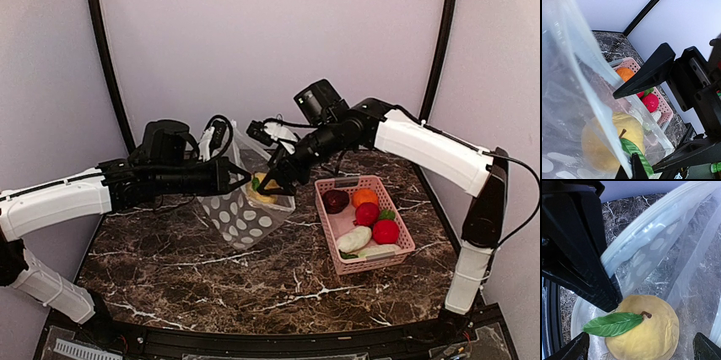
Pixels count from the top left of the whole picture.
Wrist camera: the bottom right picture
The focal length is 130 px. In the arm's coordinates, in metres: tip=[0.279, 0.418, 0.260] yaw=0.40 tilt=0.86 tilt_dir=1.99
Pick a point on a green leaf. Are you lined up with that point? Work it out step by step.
Green leaf: pixel (617, 324)
Going straight down, the gripper lands at: (641, 341)
Offset right in the image ≈ -0.017 m
Offset up in the image ≈ 0.013 m
Image right, in the arm's axes = (cos(yaw), sin(yaw)) = (cos(0.40), sin(0.40)) = (0.921, 0.389)
Image up, in the arm's axes = (-sin(yaw), cos(yaw)) = (-0.389, 0.921)
Move = offset right · image right + offset up · image up = -0.017 · (0.921, 0.389) + 0.013 · (-0.389, 0.921) = (-0.021, 0.005) m
New position = tip + move = (0.279, 0.418) + (-0.021, 0.005) = (0.258, 0.423) m
Distance to move = √((-0.021)² + 0.005²) = 0.022 m
Lined up (within 0.02 m)? 0.022 ≥ 0.02, so no
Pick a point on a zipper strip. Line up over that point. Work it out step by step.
Zipper strip: pixel (648, 227)
Going straight down, the gripper lands at: (641, 341)
Offset right in the image ≈ 0.005 m
Offset up in the image ≈ 0.059 m
Image right, in the arm's axes = (cos(yaw), sin(yaw)) = (cos(0.40), sin(0.40)) = (0.921, 0.389)
Image up, in the arm's axes = (-sin(yaw), cos(yaw)) = (-0.389, 0.921)
Move = offset right · image right + offset up · image up = 0.005 · (0.921, 0.389) + 0.059 · (-0.389, 0.921) = (-0.018, 0.056) m
New position = tip + move = (0.279, 0.418) + (-0.018, 0.056) = (0.261, 0.474) m
Distance to move = √((-0.018)² + 0.056²) = 0.059 m
Lined up before the move (within 0.02 m)? 0.059 ≥ 0.02, so no
